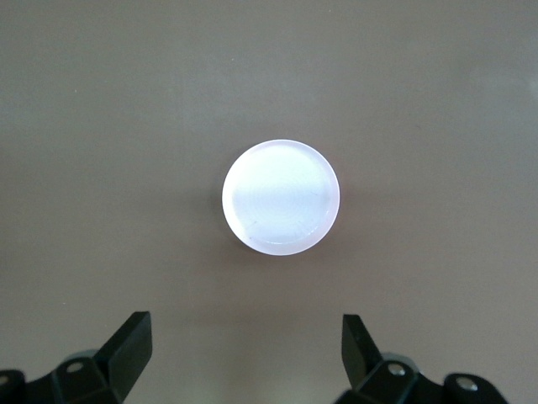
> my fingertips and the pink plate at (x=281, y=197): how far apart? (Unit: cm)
37.2 centimeters
